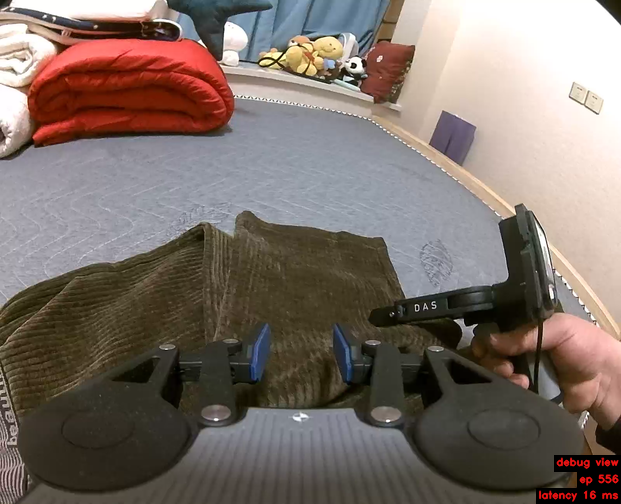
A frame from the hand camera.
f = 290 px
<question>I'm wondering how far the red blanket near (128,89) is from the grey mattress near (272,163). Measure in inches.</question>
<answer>16.5</answer>
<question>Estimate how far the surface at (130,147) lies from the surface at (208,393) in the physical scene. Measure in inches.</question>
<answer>26.9</answer>
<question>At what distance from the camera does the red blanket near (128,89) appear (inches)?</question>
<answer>20.5</answer>
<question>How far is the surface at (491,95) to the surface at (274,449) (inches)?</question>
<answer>64.7</answer>
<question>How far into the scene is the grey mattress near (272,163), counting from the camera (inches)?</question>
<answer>25.0</answer>
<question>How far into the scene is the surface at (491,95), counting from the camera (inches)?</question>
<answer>41.4</answer>
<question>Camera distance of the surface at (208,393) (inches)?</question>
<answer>2.7</answer>
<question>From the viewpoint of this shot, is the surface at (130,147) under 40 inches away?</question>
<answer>Yes.</answer>
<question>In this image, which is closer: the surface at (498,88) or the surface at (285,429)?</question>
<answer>surface at (285,429)</answer>
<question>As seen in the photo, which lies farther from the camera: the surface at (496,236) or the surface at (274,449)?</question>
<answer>surface at (496,236)</answer>
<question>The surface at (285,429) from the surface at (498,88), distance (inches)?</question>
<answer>64.6</answer>
